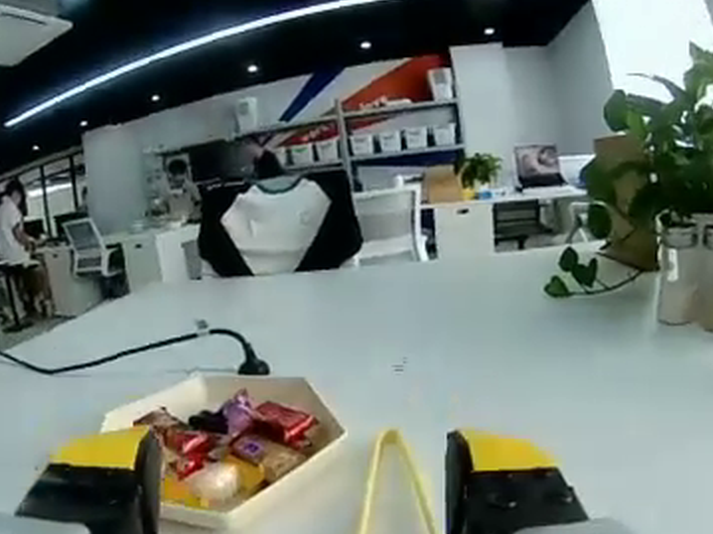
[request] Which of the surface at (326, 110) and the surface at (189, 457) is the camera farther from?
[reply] the surface at (326, 110)
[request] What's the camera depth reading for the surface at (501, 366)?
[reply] 42.9cm
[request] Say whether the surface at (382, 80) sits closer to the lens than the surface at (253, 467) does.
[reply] no
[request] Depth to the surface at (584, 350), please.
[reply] 42.1cm
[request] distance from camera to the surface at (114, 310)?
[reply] 83.6cm
